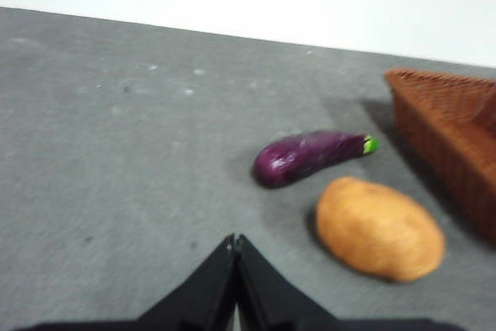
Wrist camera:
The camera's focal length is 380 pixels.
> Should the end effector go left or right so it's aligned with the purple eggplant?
Right
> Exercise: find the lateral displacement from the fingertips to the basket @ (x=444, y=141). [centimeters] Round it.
Right: 20 cm
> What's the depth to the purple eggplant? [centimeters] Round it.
34 cm
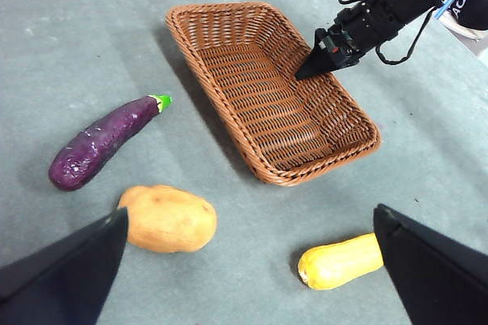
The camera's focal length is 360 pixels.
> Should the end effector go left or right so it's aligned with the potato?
Left
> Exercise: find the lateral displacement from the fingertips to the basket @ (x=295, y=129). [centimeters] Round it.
Right: 6 cm
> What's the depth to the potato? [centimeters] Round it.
32 cm
